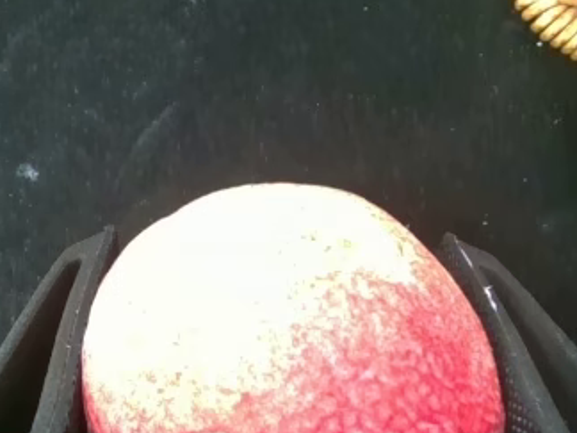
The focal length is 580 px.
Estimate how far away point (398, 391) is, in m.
0.078
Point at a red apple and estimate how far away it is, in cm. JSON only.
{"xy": [294, 394], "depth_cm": 7.6}
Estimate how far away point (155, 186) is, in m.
0.140
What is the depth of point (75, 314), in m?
0.104
